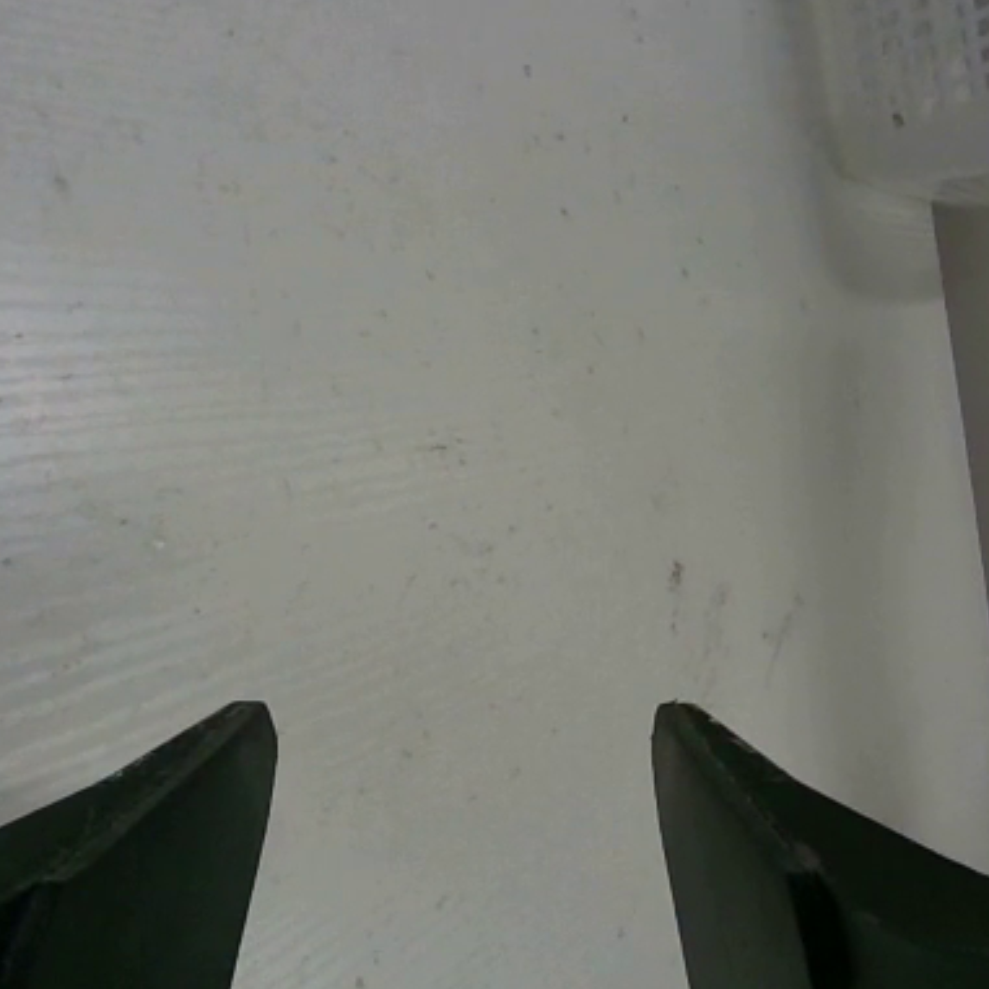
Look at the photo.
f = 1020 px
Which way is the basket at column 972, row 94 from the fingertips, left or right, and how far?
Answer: 20.7 centimetres to the right, approximately.
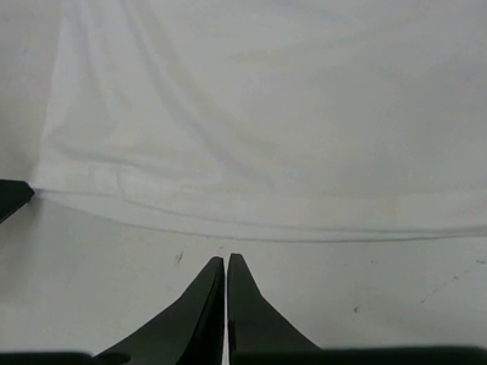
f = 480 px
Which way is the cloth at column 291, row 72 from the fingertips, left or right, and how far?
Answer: 3.1 centimetres to the right, approximately.
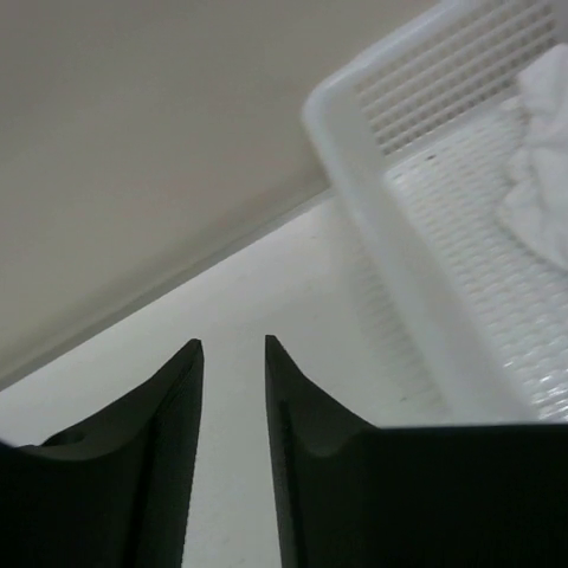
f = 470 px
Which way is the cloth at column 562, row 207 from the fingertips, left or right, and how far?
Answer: 24.9 centimetres to the right, approximately.
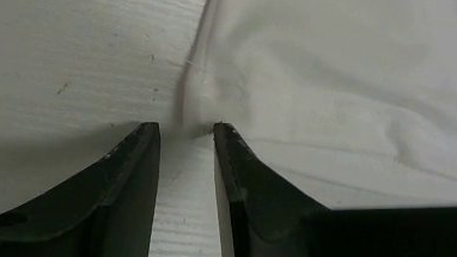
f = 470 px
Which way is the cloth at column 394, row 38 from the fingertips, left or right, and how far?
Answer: 8.6 centimetres to the right, approximately.
